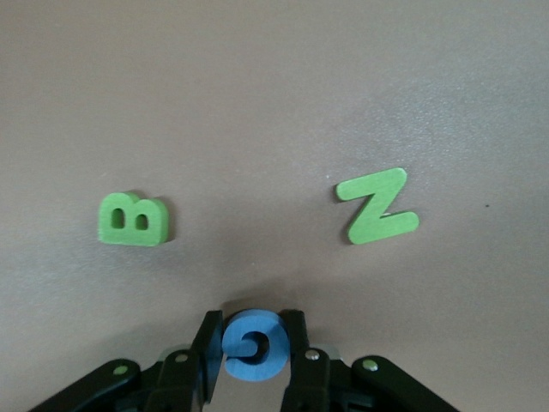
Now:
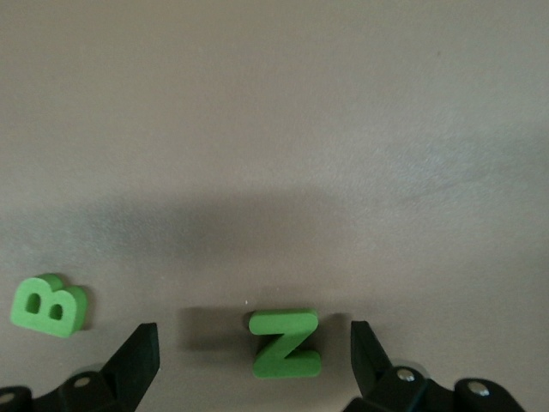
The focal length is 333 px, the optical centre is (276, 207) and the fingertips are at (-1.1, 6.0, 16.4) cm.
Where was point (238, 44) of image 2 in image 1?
out of view
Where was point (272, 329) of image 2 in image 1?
[362, 191]
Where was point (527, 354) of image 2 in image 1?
out of view
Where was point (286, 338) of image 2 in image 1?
[377, 197]
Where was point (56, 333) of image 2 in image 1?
[145, 243]
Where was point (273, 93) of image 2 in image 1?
out of view
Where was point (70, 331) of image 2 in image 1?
[159, 239]
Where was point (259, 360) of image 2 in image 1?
[355, 224]
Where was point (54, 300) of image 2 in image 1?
[137, 211]
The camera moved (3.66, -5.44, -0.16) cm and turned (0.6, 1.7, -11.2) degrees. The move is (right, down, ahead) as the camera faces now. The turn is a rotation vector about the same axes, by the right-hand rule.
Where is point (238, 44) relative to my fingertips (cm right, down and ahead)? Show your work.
In image 1: out of view, so can't triangulate
Depth ≈ 16.0 cm
Right of the camera = (x - centre x) * depth / focal length = (238 - 276) * 16.0 / 333 = -1.8 cm
Down from the camera = (y - centre y) * depth / focal length = (44 - 207) * 16.0 / 333 = -7.8 cm
Offset = (right, down, depth) - fingertips = (-1.8, -7.8, 16.0) - (-1.1, 6.0, 16.4) = (-0.7, -13.8, -0.4) cm
Between the fingers? no
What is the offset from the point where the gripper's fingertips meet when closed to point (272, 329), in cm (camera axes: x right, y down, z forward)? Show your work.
In image 1: (362, 191)
Lens distortion: small
Without the rotation = (362, 191) rotated by (-0.6, -1.7, 11.2) degrees = (353, 210)
Parallax in y = 210 - 329 = -119 px
Pixels from centre = 210 - 207 = 3 px
Depth = (focal length * move down - pixels from centre * move ahead) / parallax = (333 * (-5.44) - 3 * (-0.16)) / (-119) = (-1811.52 - (-0.48)) / (-119) = -1811.04 / (-119) = 15.2 cm
Right of the camera = (x - centre x) * depth / focal length = (272 - 276) * 15.2 / 333 = -0.2 cm
Down from the camera = (y - centre y) * depth / focal length = (329 - 207) * 15.2 / 333 = 5.6 cm
Offset = (right, down, depth) - fingertips = (-0.2, 5.6, 15.2) - (-1.1, 6.0, 16.4) = (0.9, -0.4, -1.2) cm
Between the fingers? yes
